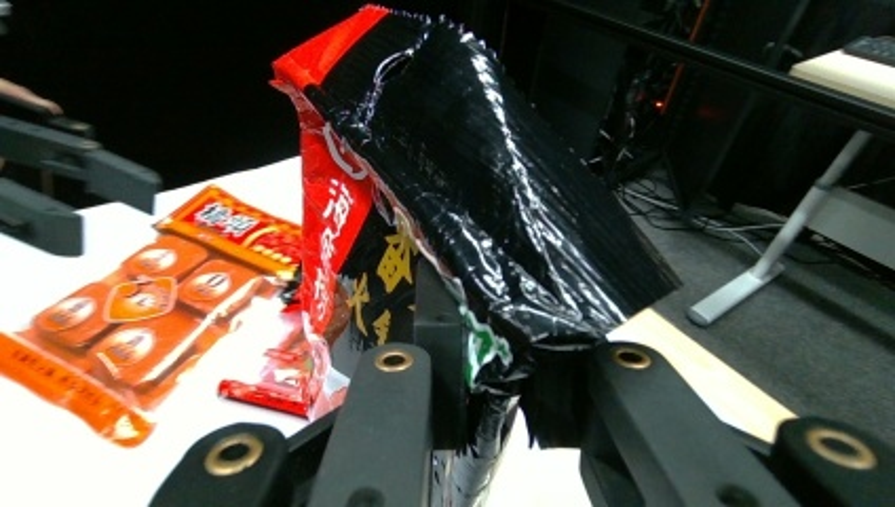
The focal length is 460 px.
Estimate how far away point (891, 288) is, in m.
1.652
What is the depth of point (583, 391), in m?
0.074
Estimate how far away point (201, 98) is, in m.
1.069
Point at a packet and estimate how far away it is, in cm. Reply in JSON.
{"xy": [106, 347], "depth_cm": 36.6}
